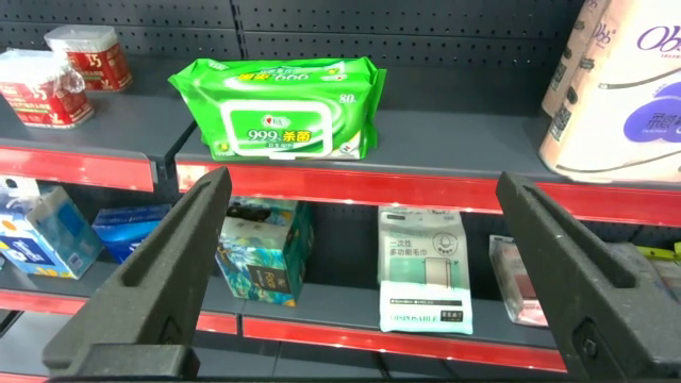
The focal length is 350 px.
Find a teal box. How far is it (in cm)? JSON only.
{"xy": [266, 234], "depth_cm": 58.0}
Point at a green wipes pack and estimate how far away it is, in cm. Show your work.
Position in the image: (278, 110)
Edge pixels: (191, 109), (376, 108)
Size in the image = √((376 - 191)² + (109 - 108)²) = 185 px
Actual size ≈ 19.3 cm
Distance = focal length × actual size / size in the image = 350 × 19.3 / 185 = 36.5 cm
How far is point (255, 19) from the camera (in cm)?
57.4
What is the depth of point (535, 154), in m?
0.425
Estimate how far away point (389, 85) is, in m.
0.552
